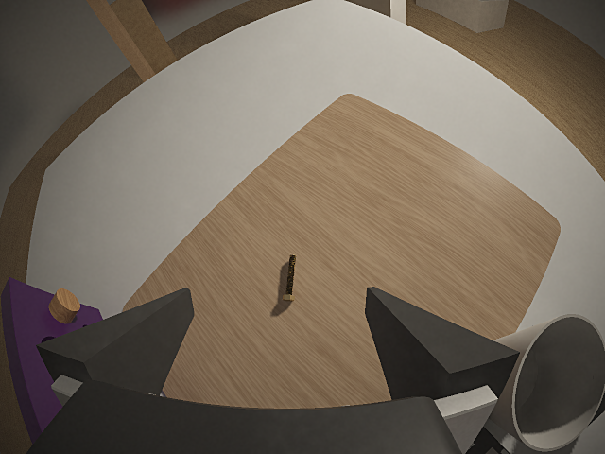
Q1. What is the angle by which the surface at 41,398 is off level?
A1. 90°

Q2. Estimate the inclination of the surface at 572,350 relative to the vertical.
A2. 4°

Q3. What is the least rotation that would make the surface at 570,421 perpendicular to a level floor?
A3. 3°

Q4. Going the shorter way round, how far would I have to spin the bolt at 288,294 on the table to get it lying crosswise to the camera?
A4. 85°

